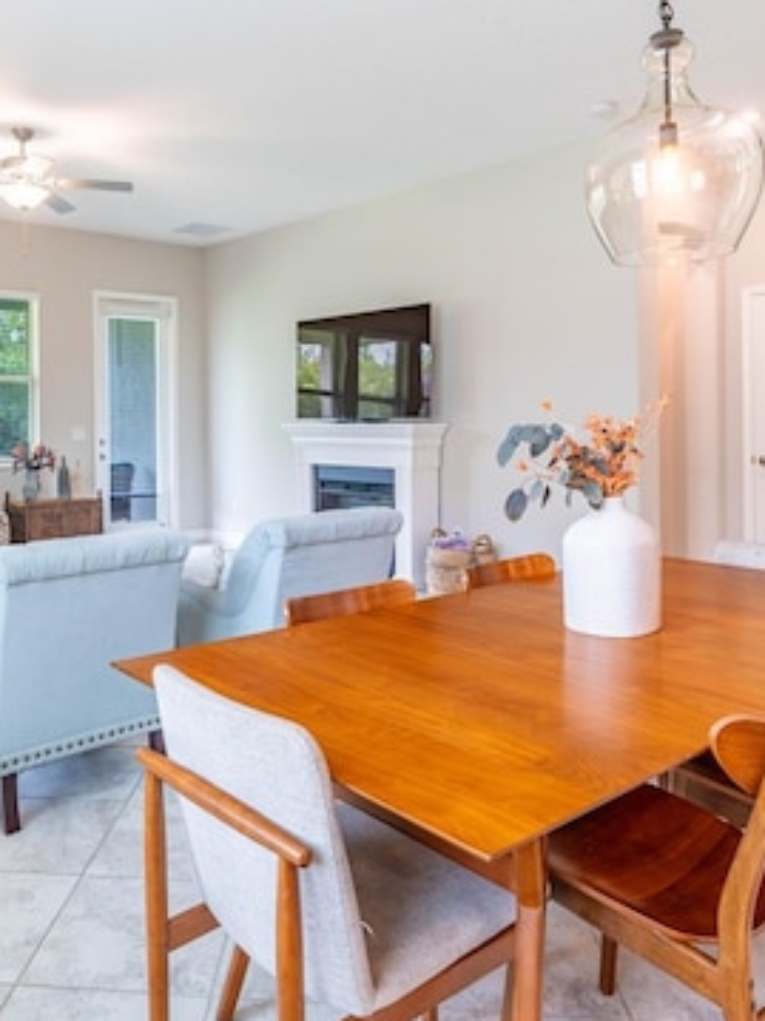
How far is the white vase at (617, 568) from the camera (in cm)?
195.0
